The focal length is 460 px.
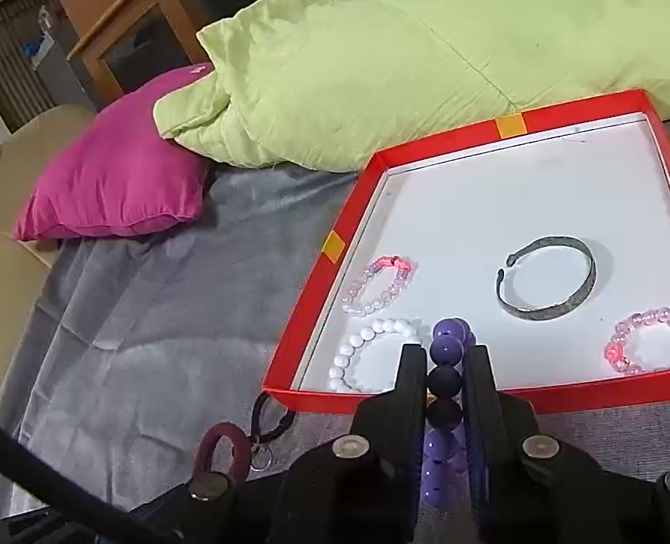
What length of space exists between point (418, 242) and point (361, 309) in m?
0.070

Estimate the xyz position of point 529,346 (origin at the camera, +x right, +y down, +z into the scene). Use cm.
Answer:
(10.3, 4.2, 23.1)

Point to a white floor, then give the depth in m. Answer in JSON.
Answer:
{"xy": [646, 240], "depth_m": 0.228}

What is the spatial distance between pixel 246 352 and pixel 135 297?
0.324 m

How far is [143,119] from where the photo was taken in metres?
0.656

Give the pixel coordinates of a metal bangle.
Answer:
(547, 279)

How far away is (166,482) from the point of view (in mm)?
313

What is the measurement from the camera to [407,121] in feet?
1.356

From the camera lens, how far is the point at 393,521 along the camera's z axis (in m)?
0.070

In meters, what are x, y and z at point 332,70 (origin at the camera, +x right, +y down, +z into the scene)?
(-0.009, -0.195, 0.424)

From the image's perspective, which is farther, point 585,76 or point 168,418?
point 168,418

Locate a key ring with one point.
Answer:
[262,438]

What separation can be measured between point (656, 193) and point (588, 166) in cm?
6.6

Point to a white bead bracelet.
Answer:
(367,354)

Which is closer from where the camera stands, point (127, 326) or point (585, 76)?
point (585, 76)

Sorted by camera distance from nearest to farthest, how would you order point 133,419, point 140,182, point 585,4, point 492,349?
point 492,349, point 585,4, point 133,419, point 140,182

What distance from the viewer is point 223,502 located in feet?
0.232

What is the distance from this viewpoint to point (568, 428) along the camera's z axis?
0.190 metres

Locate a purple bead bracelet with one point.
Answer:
[448,384]

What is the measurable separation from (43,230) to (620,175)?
0.814 metres

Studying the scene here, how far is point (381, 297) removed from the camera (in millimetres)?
330

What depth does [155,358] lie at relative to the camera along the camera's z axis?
0.453 m
